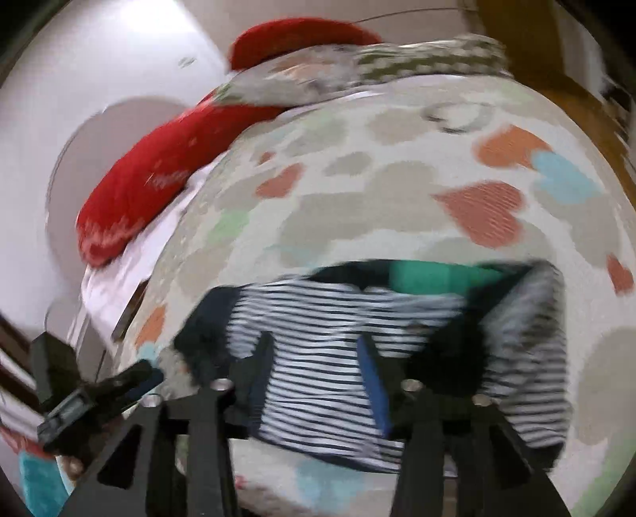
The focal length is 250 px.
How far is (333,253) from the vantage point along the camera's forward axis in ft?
0.797

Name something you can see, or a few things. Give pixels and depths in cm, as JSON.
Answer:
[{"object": "striped pants", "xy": [318, 350], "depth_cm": 18.5}]

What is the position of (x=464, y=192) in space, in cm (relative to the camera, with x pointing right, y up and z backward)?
(15.4, 8.3, -20.6)

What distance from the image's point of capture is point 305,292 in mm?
205

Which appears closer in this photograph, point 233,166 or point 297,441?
point 297,441

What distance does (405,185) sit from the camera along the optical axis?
0.816ft

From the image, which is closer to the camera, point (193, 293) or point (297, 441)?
point (297, 441)

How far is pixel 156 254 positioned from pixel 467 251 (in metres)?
0.597

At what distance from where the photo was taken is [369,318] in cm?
17.5

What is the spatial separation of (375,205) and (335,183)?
0.081 metres

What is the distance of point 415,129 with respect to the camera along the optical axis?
29.9 cm

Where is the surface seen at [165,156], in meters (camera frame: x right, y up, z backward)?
(-0.460, 0.363, -0.588)

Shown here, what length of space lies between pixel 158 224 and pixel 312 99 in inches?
22.97

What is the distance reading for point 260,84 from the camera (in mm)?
534

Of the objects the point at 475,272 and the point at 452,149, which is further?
the point at 452,149

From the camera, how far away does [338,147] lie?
1.173 feet

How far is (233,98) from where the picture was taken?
57.1 centimetres

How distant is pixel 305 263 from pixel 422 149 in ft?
0.709
